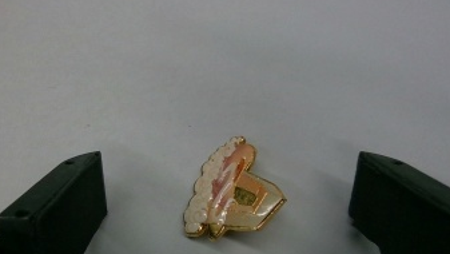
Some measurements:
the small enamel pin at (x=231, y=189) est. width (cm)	2.9
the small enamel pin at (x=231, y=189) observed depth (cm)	9.5
